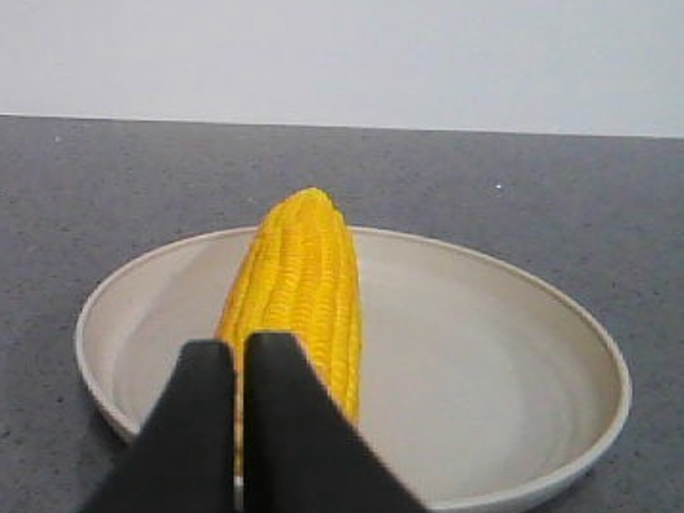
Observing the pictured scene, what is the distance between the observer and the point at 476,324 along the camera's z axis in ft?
1.337

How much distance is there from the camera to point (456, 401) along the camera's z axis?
36.0 centimetres

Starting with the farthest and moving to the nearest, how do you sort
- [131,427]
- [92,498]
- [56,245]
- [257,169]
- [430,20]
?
1. [430,20]
2. [257,169]
3. [56,245]
4. [131,427]
5. [92,498]

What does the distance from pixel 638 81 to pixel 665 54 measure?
2.5cm

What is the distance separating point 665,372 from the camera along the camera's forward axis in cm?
40.2

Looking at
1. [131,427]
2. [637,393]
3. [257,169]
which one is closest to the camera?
[131,427]

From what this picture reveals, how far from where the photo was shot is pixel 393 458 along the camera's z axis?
12.84 inches

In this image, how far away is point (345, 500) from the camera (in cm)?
8.2

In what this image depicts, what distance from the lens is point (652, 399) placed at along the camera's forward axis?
38.4 centimetres

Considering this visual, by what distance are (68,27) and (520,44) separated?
318 millimetres

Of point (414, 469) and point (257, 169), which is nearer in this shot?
point (414, 469)

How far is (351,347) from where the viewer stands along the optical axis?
0.342m

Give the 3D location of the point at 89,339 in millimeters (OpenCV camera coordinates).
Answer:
(-91, 31, 341)

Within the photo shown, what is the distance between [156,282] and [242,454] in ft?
0.959

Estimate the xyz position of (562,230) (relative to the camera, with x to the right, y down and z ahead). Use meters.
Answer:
(0.119, -0.015, 0.536)

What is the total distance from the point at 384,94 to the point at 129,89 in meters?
0.186

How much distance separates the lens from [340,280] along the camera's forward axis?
14.44 inches

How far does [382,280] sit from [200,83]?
30.1 centimetres

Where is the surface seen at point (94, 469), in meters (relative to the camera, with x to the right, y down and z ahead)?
(-0.080, 0.069, 0.310)

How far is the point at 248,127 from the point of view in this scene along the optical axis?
683 millimetres

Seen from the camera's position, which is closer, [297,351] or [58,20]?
[297,351]

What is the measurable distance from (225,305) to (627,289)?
0.208 meters

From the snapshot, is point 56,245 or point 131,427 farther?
point 56,245
